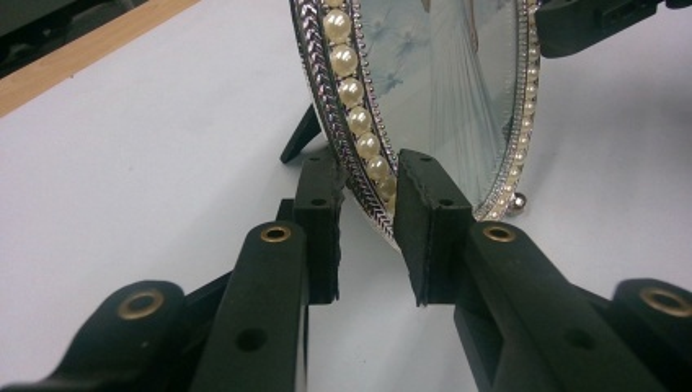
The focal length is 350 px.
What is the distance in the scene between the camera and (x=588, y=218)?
0.179 m

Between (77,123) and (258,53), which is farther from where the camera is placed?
(258,53)

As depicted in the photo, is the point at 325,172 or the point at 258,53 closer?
the point at 325,172

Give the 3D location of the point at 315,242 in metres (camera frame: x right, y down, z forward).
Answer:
(-0.007, 0.011, 0.081)

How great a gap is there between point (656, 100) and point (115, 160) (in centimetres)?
35.3

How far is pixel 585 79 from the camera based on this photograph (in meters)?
0.250

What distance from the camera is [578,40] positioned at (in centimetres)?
14.0

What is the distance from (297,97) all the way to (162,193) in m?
0.111

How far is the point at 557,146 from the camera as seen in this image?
21.1 centimetres

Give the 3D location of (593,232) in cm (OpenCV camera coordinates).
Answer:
(12.3, 1.9, 17.4)

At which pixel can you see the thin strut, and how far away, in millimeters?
[299, 138], 199 millimeters

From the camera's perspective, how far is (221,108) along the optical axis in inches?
9.72

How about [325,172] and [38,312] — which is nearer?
[325,172]

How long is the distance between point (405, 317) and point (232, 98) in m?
0.191

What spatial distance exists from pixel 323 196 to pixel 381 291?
0.293ft

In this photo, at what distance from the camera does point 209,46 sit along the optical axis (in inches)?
11.89

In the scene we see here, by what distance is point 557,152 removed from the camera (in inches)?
8.18

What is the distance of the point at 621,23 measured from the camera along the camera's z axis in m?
0.138
